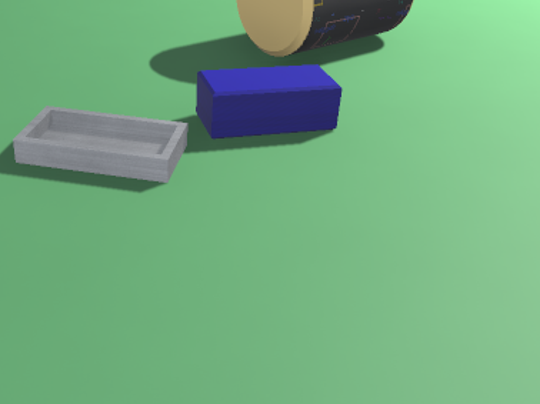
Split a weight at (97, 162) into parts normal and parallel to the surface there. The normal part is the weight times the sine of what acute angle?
0°
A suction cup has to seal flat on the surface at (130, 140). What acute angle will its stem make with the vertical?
2°
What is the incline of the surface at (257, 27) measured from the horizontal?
90°
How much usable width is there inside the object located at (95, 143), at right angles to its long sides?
3.3 cm
